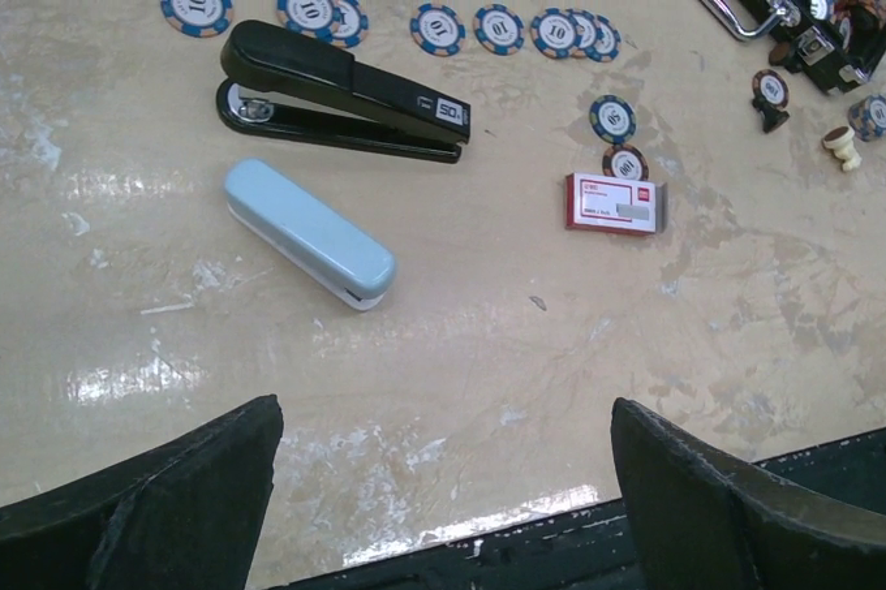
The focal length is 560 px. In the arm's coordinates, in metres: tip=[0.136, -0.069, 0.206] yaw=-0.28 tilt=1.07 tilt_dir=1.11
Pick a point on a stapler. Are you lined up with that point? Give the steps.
Stapler: at (300, 94)
Going straight down, the gripper lands at: (352, 418)
Offset right in the picture ≈ -0.044 m
Offset up in the picture ≈ 0.176 m
Picture right, in the arm's axes = (cos(yaw), sin(yaw)) = (cos(-0.28), sin(-0.28)) = (0.961, -0.276)
Picture up, in the arm's axes = (-sin(yaw), cos(yaw)) = (0.276, 0.961)
Move = offset right · picture right + offset up · picture up = -0.044 · (0.961, -0.276) + 0.176 · (0.276, 0.961) = (0.006, 0.181) m
Goal = tip + move = (0.136, -0.069) + (0.006, 0.181) = (0.142, 0.112) m
Distance to move = √(0.006² + 0.181²) = 0.181 m
Lined up (within 0.02 m)? 0.181 ≥ 0.02, so no
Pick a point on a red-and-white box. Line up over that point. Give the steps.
Red-and-white box: at (615, 205)
Going straight down, the gripper lands at: (352, 418)
Offset right in the picture ≈ 0.175 m
Offset up in the picture ≈ 0.153 m
Picture right, in the arm's axes = (cos(yaw), sin(yaw)) = (cos(-0.28), sin(-0.28)) = (0.961, -0.276)
Picture up, in the arm's axes = (-sin(yaw), cos(yaw)) = (0.276, 0.961)
Move = offset right · picture right + offset up · picture up = 0.175 · (0.961, -0.276) + 0.153 · (0.276, 0.961) = (0.210, 0.099) m
Goal = tip + move = (0.136, -0.069) + (0.210, 0.099) = (0.346, 0.030) m
Distance to move = √(0.210² + 0.099²) = 0.232 m
Lined up already (within 0.02 m)? 0.232 ≥ 0.02, so no
